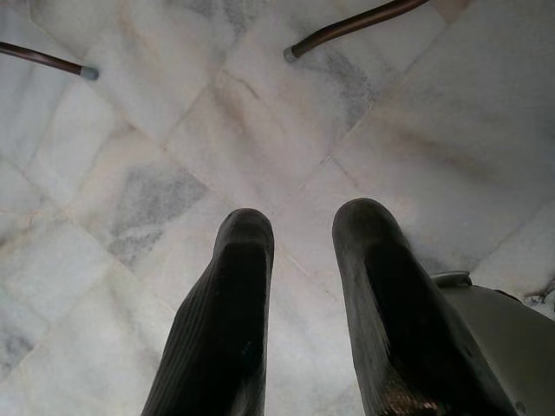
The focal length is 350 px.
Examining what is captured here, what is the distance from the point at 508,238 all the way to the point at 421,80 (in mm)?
300

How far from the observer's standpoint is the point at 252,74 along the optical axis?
2.166ft

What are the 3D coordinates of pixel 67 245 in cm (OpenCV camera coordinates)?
(-46.5, 8.3, 76.5)

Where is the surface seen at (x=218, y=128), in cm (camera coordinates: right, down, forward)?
(-12.0, -15.1, 67.7)

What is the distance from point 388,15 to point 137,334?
743 millimetres

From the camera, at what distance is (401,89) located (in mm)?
605

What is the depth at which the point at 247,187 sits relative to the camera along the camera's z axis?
2.184 ft

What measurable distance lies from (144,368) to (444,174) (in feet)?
2.271

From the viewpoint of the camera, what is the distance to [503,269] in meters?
0.574

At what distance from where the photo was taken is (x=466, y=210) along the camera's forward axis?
0.586 meters

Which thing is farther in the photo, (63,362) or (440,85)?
(63,362)

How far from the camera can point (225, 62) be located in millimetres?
671

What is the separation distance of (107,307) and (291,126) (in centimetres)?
53.5

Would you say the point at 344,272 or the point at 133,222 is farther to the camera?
the point at 133,222

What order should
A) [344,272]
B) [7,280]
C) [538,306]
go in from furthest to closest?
1. [7,280]
2. [538,306]
3. [344,272]

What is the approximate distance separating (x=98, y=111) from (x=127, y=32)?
173mm

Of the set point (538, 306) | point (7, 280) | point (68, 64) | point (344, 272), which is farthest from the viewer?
point (7, 280)

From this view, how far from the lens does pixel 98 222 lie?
2.441 ft

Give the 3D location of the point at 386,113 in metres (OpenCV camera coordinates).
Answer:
(0.183, -0.164, 0.611)

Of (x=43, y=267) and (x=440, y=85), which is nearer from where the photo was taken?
(x=440, y=85)

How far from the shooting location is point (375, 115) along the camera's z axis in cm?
61.5

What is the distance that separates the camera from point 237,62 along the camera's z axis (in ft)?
2.186

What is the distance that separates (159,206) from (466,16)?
2.118ft
